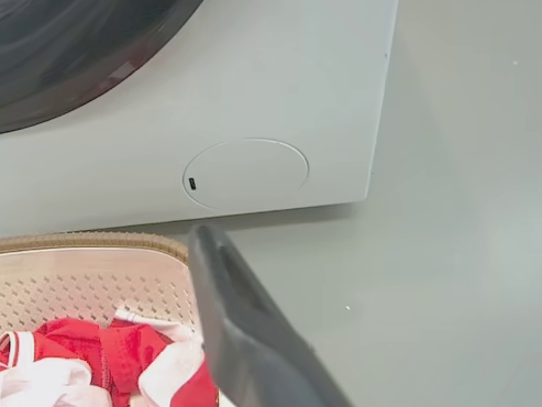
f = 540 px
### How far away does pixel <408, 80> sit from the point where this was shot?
about 68.9 centimetres

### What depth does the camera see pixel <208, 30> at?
about 38.2 centimetres

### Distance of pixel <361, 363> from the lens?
about 47.6 centimetres

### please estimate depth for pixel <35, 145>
about 43.4 centimetres

